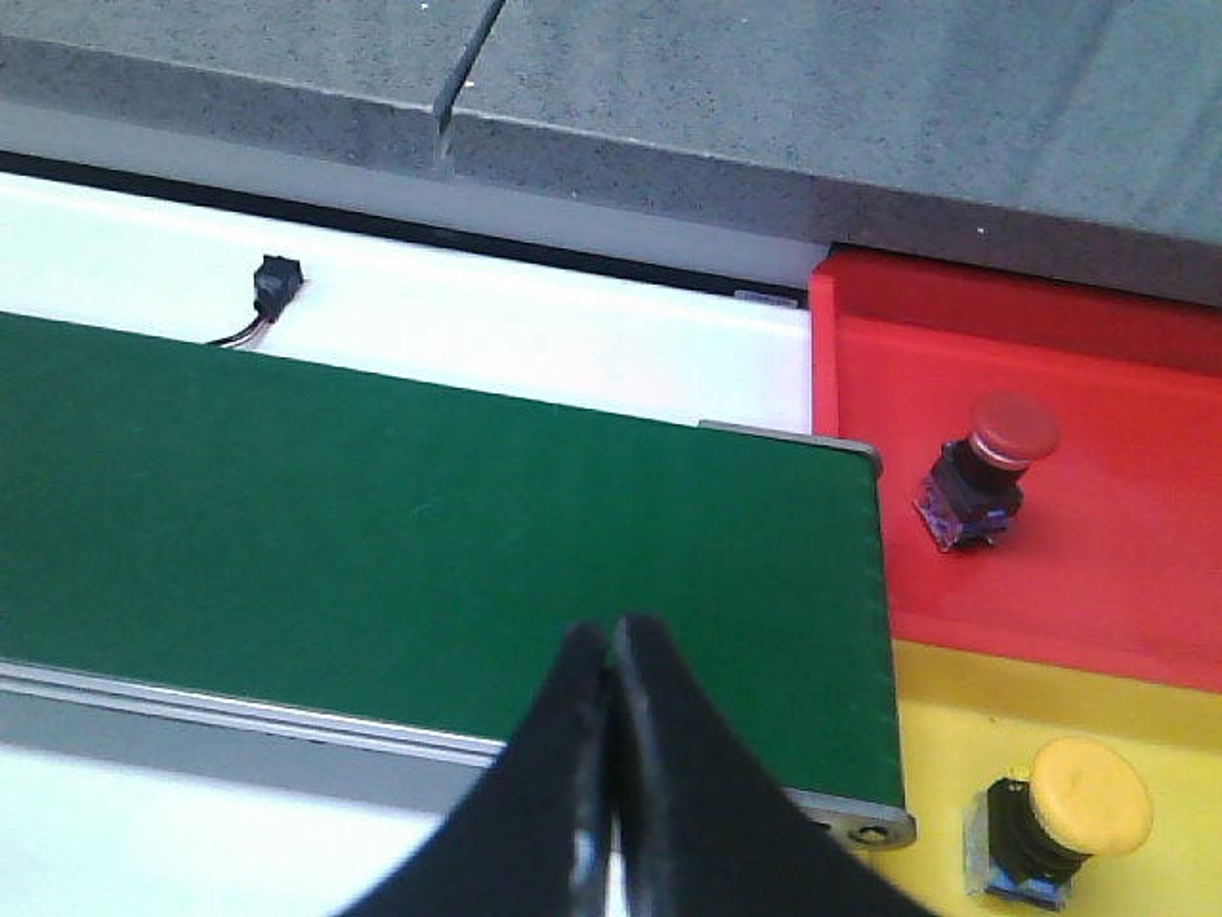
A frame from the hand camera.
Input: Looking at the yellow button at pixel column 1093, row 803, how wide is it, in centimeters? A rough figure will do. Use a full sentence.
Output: From the image, the width of the yellow button at pixel column 1093, row 803 is estimated at 4 cm.
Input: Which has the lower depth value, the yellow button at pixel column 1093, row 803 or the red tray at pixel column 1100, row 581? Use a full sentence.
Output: When the yellow button at pixel column 1093, row 803 and the red tray at pixel column 1100, row 581 are compared by distance to the camera, the closer is the yellow button.
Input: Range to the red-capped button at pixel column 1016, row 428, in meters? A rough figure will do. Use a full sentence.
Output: Relative to the camera, the red-capped button at pixel column 1016, row 428 sits at a depth of 0.39 m.
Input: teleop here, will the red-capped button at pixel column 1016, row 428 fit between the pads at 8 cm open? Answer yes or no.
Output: yes
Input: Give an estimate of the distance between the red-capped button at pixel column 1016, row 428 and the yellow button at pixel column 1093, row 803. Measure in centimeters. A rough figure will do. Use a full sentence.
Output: Going straight from the red-capped button at pixel column 1016, row 428 to the yellow button at pixel column 1093, row 803 covers 15 cm.
